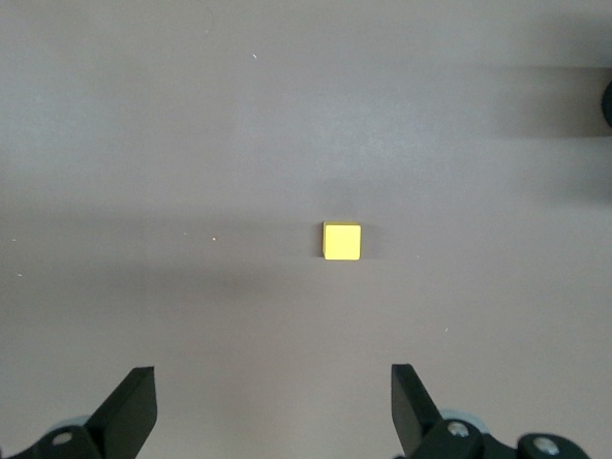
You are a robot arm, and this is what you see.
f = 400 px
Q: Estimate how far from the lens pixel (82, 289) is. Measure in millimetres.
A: 623 millimetres
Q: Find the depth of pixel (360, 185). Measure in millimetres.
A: 601 millimetres
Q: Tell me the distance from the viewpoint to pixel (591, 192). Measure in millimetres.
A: 603 millimetres
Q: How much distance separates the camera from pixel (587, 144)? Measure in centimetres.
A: 59.2 centimetres
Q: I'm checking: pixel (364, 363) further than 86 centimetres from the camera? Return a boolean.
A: False
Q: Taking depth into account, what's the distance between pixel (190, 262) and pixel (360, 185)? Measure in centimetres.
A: 28.5 centimetres
